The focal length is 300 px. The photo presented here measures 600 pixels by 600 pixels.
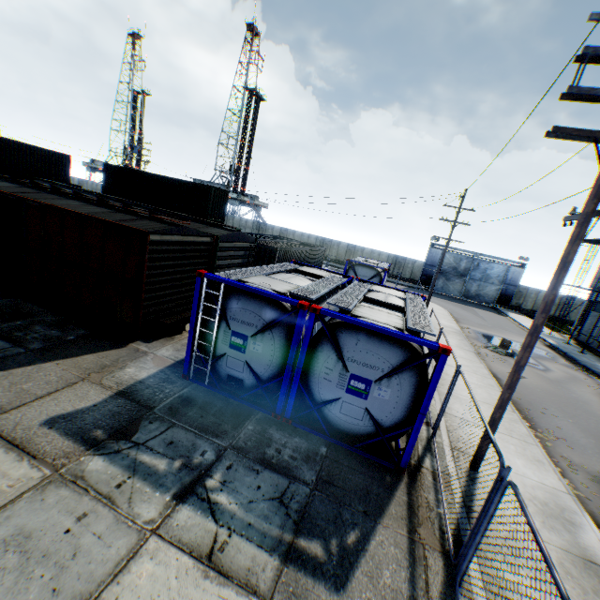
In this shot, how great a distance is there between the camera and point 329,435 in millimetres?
7078

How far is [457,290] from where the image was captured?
40750mm

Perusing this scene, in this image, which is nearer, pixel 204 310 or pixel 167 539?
pixel 167 539

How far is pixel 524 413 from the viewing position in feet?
36.9

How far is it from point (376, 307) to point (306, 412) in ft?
12.3

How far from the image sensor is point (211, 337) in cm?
777

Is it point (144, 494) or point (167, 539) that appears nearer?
point (167, 539)

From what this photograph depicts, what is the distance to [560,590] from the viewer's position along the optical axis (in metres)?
2.63

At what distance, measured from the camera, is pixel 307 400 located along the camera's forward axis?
730 centimetres

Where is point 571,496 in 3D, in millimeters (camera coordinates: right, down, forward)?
(6446, 4665, 7125)

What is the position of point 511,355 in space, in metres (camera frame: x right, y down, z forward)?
(12.75, 3.36, 18.09)

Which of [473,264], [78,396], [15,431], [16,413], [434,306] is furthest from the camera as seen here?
[473,264]

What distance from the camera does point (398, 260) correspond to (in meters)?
42.6

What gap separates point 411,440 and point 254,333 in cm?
420

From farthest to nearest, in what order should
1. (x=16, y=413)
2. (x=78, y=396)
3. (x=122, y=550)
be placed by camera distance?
(x=78, y=396) > (x=16, y=413) > (x=122, y=550)

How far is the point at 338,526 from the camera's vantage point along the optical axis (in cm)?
509

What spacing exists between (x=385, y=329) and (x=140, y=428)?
545cm

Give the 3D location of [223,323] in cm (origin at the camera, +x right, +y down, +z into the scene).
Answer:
(-192, 60, 752)

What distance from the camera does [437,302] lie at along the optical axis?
32.8 m

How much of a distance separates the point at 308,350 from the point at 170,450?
3.48m

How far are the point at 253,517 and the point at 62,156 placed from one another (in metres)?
37.3

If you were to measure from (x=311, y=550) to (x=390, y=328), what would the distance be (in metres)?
4.19

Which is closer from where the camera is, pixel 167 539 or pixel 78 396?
pixel 167 539
